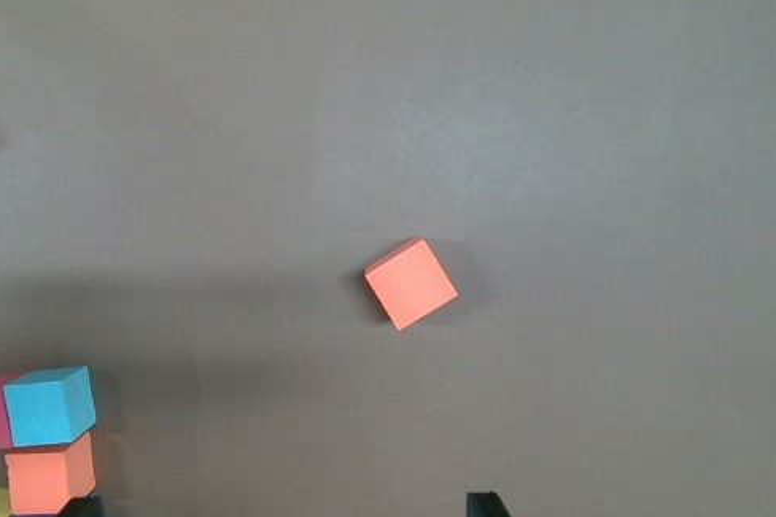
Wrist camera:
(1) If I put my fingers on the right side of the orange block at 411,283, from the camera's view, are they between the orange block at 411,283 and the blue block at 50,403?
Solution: no
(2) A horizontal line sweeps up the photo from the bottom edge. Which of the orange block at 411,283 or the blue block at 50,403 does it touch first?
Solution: the blue block
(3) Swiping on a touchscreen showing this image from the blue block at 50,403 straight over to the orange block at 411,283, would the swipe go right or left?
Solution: right
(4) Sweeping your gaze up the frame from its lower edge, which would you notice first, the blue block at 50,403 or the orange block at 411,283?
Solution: the blue block
